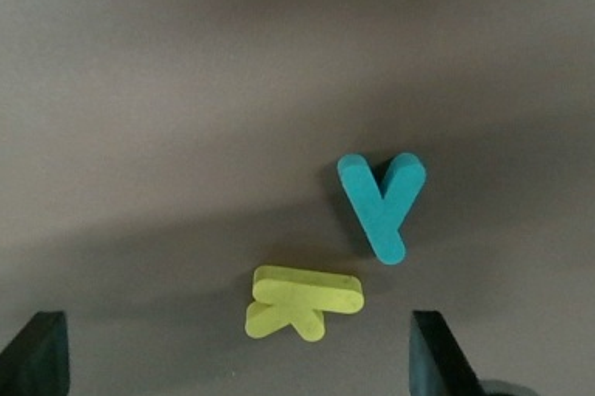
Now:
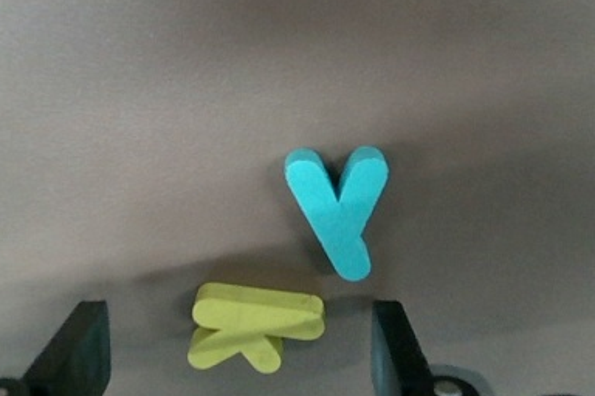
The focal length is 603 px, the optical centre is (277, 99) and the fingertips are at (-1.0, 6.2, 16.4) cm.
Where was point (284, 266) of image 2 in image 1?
[325, 246]
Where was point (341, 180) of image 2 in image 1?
[385, 179]
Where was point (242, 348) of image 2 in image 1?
[292, 321]
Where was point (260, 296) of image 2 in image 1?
[308, 277]
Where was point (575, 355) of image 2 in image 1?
[593, 336]
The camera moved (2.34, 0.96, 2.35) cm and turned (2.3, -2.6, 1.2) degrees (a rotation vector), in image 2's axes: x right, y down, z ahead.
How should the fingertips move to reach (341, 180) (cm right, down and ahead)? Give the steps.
In image 1: (385, 179)
Lens distortion: small
Corrected for the turn = (385, 179) rotated by (-2.3, 2.6, -1.2) degrees = (416, 202)
Disparity in x = 416 − 341 = 75 px
Pixels from centre = 416 − 277 = 139 px
Depth = (focal length × move right − pixels from centre × move ahead) / disparity = (603 × 2.34 − 139 × 2.35) / 75 = (1411.02 − 326.65) / 75 = 1084.37 / 75 = 14.5 cm
Right of the camera = (x − centre x) × depth / focal length = (341 − 277) × 14.5 / 603 = 1.5 cm
Down from the camera = (y − centre y) × depth / focal length = (180 − 99) × 14.5 / 603 = 1.9 cm
From the fingertips = (right, down, depth) − fingertips = (1.5, 1.9, 14.5) − (-1.0, 6.2, 16.4) = (2.5, -4.3, -1.9) cm
Is that point where the fingertips would close? no
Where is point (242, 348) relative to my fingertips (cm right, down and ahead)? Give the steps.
In image 1: (292, 321)
Lens distortion: small
Corrected for the turn = (292, 321) rotated by (-2.3, 2.6, -1.2) degrees = (325, 349)
Disparity in x = 325 − 242 = 83 px
Pixels from centre = 325 − 277 = 48 px
Depth = (focal length × move right − pixels from centre × move ahead) / disparity = (603 × 2.34 − 48 × 2.35) / 83 = (1411.02 − 112.8) / 83 = 1298.22 / 83 = 15.6 cm
Right of the camera = (x − centre x) × depth / focal length = (242 − 277) × 15.6 / 603 = -0.9 cm
Down from the camera = (y − centre y) × depth / focal length = (348 − 99) × 15.6 / 603 = 6.4 cm
From the fingertips = (right, down, depth) − fingertips = (-0.9, 6.4, 15.6) − (-1.0, 6.2, 16.4) = (0.1, 0.2, -0.8) cm
Is that point where the fingertips would close? yes
